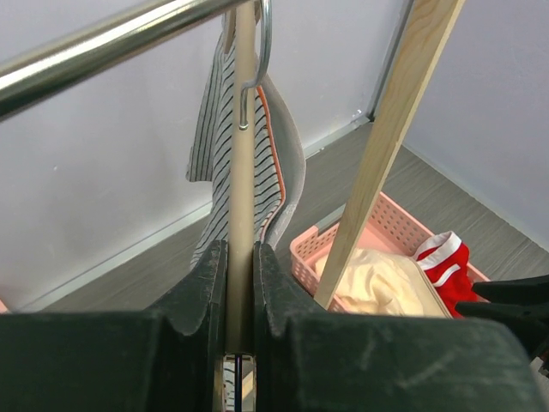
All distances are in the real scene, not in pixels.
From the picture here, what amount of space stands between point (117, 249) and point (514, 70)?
30.50 inches

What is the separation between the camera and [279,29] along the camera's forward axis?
0.581 m

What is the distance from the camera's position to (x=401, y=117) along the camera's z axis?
279 mm

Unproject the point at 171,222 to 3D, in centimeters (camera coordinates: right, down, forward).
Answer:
(-20.1, 3.3, 70.9)

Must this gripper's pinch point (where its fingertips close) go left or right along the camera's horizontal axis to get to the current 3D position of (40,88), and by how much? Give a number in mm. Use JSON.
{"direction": "left", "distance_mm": 30}

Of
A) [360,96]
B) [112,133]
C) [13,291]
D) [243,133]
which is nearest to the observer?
[243,133]

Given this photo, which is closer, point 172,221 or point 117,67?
point 117,67

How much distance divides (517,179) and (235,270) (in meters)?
0.807

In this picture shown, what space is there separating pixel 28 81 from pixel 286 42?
0.599 metres

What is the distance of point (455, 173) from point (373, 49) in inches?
12.66

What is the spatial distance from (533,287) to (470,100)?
0.487 m

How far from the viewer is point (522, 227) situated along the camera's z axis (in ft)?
2.516

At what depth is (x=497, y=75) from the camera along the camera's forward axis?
2.323 ft

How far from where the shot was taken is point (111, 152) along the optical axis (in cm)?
51.6

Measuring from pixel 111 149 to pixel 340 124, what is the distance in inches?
21.99

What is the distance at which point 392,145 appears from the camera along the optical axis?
0.299 meters

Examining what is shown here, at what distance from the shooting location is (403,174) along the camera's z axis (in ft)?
2.716

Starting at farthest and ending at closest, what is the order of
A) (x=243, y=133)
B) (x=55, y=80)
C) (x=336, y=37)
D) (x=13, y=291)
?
(x=336, y=37)
(x=13, y=291)
(x=243, y=133)
(x=55, y=80)

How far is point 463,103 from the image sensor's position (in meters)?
0.780

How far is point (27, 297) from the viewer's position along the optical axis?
58.5 cm

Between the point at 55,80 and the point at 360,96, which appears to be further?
the point at 360,96

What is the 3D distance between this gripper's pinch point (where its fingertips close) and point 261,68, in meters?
0.085

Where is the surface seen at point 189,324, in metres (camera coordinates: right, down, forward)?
(-0.016, 0.022, 0.069)

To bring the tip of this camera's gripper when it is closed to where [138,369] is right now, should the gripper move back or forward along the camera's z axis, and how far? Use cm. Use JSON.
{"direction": "back", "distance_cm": 11.4}

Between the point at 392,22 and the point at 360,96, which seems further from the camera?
the point at 360,96

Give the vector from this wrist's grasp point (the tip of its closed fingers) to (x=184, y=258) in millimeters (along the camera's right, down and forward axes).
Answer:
(-151, 78, 518)

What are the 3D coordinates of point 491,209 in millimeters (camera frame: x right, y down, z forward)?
(439, 6, 789)
